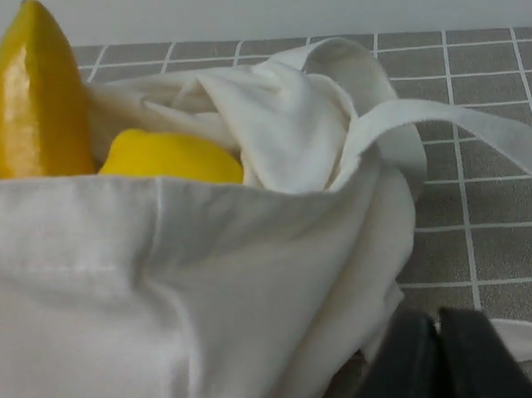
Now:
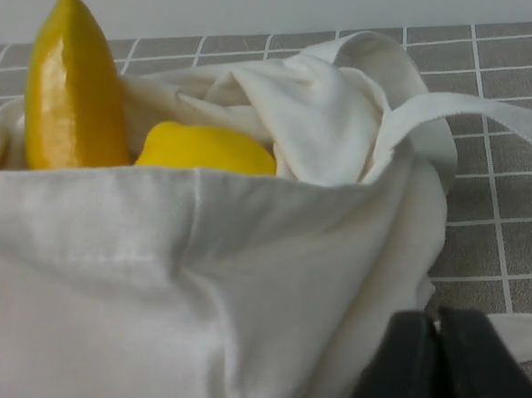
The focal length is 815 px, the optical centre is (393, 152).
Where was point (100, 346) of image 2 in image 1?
[62, 357]
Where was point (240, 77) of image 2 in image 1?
[207, 84]
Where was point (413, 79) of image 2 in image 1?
[382, 86]
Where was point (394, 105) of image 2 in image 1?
[361, 112]
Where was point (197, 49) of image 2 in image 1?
[165, 55]
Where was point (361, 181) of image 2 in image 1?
[327, 188]
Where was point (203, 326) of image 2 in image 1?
[166, 335]
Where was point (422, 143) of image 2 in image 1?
[390, 150]
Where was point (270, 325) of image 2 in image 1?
[235, 334]
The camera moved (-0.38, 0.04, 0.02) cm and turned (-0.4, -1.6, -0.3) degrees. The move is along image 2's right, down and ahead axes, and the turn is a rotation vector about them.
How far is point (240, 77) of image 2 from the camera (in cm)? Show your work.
In image 1: (207, 84)
Lens distortion: small
With the camera's turn undone = (207, 84) rotated by (0.4, 1.6, 0.3) degrees = (231, 78)
Parallax in x = 231 - 240 = -9 px, too small to triangulate
Depth by eye ≈ 35.9 cm
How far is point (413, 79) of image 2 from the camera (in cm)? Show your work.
In image 1: (382, 86)
Lens distortion: small
With the camera's turn undone = (382, 86) rotated by (0.4, 1.6, 0.3) degrees = (405, 80)
Parallax in x = 405 - 413 = -8 px, too small to triangulate
Depth by eye ≈ 42.9 cm
